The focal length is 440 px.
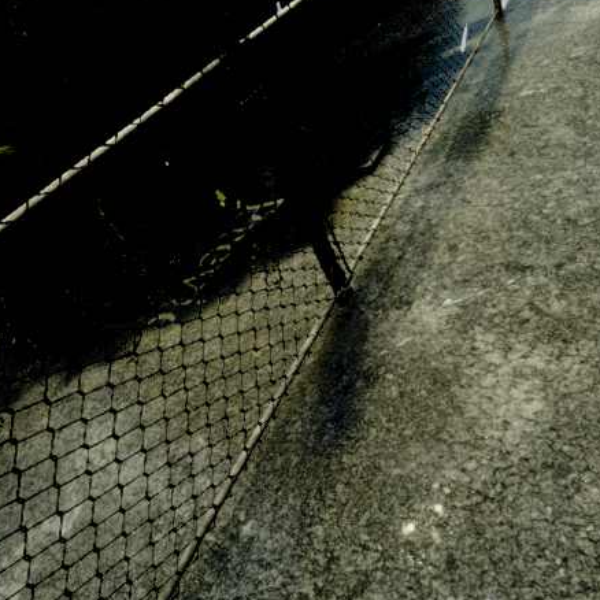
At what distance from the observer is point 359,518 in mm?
1697

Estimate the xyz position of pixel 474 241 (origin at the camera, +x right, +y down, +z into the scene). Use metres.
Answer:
(1.03, -0.33, 2.83)

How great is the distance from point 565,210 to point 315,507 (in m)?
2.23

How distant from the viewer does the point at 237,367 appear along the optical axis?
2735 millimetres

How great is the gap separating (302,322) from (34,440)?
2.24m

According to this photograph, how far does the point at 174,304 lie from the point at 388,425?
2430 millimetres

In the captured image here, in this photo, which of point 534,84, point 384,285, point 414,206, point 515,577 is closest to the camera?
point 515,577

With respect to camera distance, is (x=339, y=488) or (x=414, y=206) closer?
(x=339, y=488)

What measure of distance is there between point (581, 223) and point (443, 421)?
4.82 feet

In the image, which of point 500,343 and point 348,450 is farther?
point 500,343

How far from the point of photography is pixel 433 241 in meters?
2.94

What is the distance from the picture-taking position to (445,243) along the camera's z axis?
290cm

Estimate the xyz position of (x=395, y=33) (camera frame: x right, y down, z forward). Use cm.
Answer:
(157, -457, 822)

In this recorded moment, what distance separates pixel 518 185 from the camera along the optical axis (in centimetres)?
314

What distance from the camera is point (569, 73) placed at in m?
4.05

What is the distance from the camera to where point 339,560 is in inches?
62.9

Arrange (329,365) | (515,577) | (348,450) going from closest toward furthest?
(515,577) → (348,450) → (329,365)

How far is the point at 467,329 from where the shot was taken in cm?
225

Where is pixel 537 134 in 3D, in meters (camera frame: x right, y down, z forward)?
(1.78, -1.24, 3.71)

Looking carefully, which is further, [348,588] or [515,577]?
[348,588]

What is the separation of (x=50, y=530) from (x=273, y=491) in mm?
1424

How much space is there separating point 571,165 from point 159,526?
3372 mm

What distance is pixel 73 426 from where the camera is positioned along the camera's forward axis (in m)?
2.98
